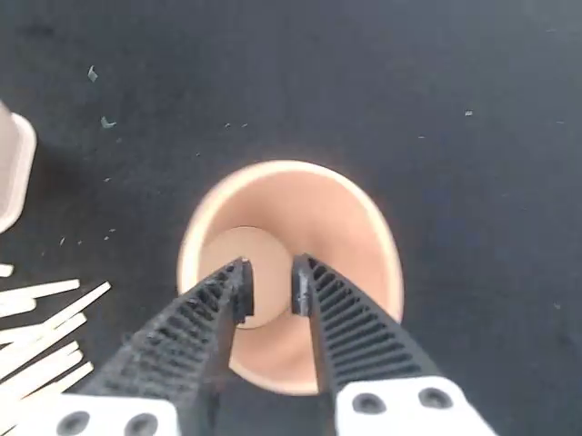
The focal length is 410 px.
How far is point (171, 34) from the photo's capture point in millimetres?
268

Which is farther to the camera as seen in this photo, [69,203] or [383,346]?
[69,203]

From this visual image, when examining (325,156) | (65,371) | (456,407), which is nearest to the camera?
(456,407)

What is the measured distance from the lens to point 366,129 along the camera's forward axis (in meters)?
0.28

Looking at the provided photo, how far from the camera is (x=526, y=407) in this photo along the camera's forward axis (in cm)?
25.6

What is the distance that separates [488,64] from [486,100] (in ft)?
0.11

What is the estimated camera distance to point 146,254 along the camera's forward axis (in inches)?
9.12

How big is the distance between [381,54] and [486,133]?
3.77 inches

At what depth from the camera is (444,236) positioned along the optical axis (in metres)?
0.27

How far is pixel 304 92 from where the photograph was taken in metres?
0.28

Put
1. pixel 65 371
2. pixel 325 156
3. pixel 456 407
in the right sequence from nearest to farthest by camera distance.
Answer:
pixel 456 407 → pixel 65 371 → pixel 325 156

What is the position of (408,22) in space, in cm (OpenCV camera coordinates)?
(8.1, -14.8, 31.1)

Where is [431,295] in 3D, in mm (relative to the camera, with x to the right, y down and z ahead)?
(82, 49, 261)

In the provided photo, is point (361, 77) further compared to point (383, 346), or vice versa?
point (361, 77)

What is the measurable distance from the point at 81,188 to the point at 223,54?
0.12 metres

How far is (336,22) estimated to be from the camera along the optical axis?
11.69 inches

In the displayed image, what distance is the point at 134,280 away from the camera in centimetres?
22.7

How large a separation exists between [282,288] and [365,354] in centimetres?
14.2

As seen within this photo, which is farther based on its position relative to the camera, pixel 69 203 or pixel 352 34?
pixel 352 34

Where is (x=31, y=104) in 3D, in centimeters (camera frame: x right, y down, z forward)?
(-15.7, -6.7, 23.9)

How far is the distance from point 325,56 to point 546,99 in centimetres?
17.9

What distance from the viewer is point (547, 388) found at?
0.26 m

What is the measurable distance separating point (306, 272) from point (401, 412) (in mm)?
56
